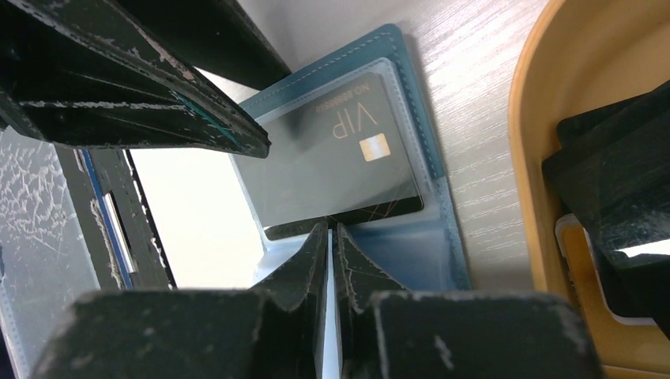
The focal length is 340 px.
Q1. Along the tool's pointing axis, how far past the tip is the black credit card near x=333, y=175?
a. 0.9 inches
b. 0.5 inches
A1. b. 0.5 inches

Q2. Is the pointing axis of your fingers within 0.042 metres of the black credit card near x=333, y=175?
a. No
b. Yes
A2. b. Yes

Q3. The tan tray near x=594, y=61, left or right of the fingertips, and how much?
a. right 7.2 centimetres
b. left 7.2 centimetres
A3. a. right 7.2 centimetres

